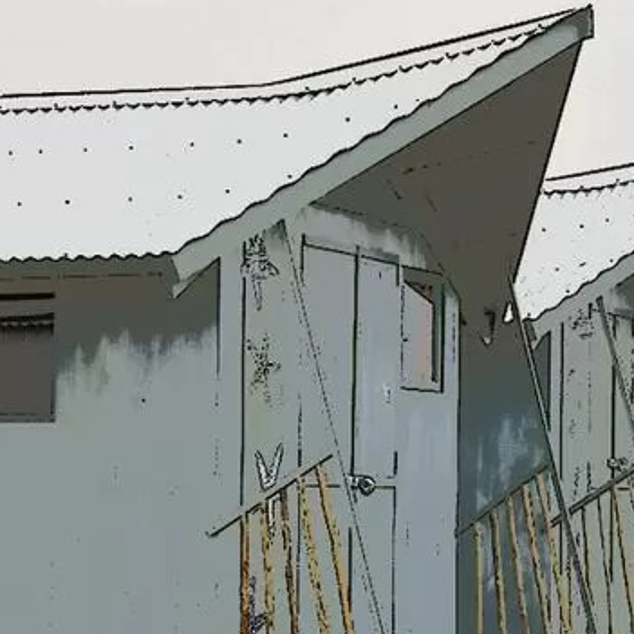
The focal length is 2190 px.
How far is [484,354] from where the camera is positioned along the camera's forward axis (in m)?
12.8

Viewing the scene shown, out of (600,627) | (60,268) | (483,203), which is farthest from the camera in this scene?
(600,627)

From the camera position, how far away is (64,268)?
9.33m

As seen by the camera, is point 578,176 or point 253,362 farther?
point 578,176

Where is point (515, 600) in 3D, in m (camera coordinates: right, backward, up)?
(1.19, -13.05, -1.70)

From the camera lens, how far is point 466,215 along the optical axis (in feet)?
37.3

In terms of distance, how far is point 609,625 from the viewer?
12.7 metres

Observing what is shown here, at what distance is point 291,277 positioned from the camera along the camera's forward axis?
965cm

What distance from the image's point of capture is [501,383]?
1276 centimetres

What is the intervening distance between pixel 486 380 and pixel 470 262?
1.31 metres

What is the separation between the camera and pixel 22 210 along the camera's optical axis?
9919 mm

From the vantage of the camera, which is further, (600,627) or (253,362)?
(600,627)

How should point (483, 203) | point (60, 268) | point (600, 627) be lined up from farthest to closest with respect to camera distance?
point (600, 627)
point (483, 203)
point (60, 268)

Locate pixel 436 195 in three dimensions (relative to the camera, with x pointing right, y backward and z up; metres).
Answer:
(0.61, -11.29, 0.62)

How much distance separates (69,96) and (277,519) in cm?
289

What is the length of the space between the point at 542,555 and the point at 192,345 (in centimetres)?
412

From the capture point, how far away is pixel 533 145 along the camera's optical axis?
11.0m

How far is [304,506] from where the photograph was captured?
9.32 meters

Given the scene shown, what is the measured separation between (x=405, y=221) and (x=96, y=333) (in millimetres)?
2207

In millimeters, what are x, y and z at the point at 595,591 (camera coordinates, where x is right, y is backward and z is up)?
(1703, -13329, -1678)

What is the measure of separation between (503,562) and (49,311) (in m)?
4.08

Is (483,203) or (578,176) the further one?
(578,176)

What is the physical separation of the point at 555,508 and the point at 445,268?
2.08 meters
